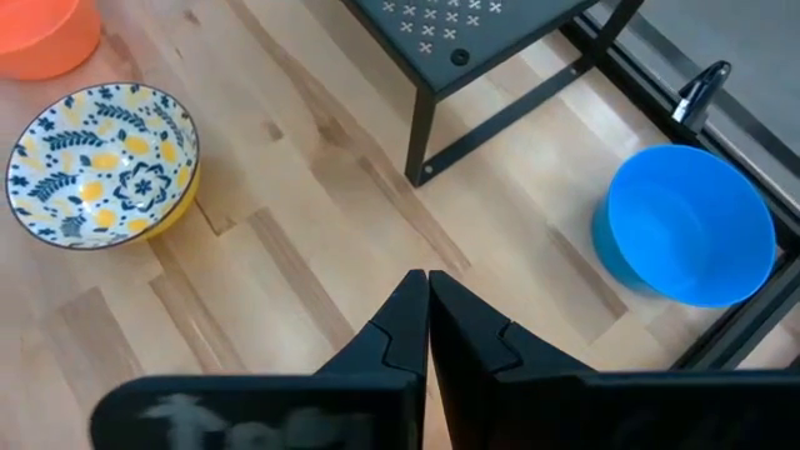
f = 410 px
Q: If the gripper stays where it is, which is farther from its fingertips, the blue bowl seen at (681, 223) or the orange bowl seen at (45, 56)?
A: orange bowl
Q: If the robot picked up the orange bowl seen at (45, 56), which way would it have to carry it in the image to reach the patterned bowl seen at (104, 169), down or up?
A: down
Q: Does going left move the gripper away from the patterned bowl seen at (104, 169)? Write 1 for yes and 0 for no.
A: 0
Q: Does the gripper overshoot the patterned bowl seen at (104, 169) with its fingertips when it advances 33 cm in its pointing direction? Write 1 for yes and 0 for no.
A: 1
